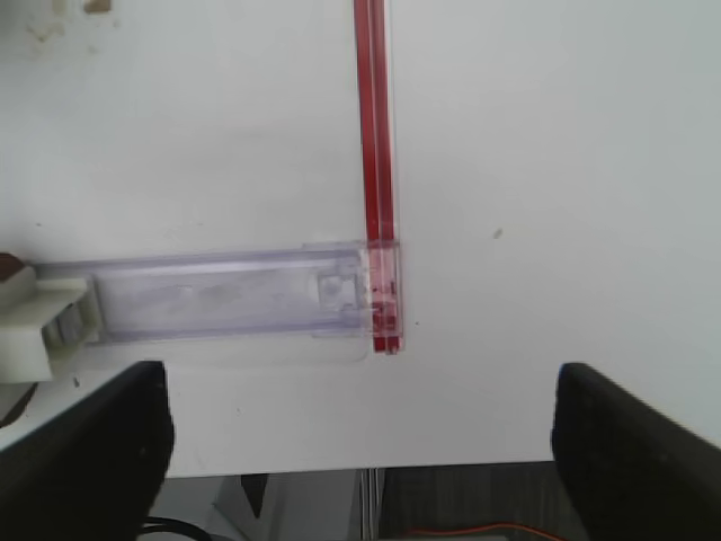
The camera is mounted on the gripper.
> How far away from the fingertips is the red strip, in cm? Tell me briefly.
Around 10.3 cm to the red strip.
